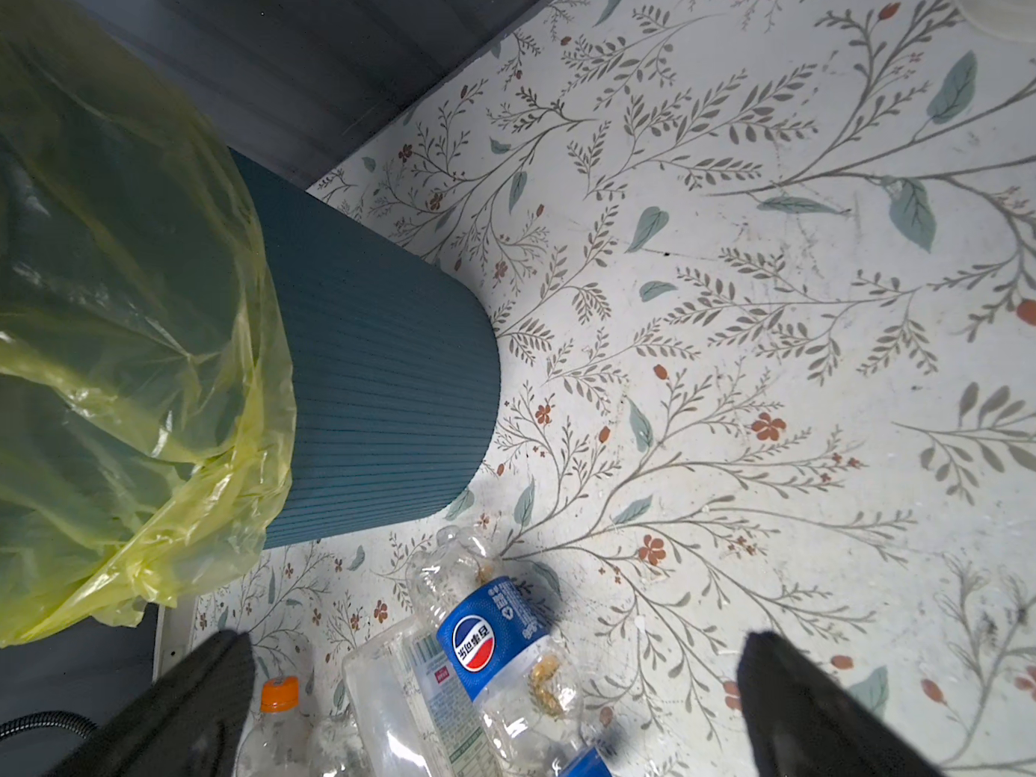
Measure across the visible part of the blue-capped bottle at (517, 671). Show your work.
Physical size ~ 6.1 cm
Edge pixels: (470, 697), (563, 648)
Size in the image = sqrt((563 - 470)**2 + (697 - 648)**2) = 105 px
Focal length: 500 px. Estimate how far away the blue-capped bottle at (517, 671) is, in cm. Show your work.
Depth = focal length * physical size / size in the image = 500 * 6.1 / 105 = 29.0 cm
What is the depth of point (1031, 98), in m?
0.215
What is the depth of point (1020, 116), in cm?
21.7
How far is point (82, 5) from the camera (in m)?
0.403
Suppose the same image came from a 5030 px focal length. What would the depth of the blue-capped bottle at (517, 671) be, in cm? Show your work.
Depth = focal length * physical size / size in the image = 5030 * 6.1 / 105 = 292.2 cm
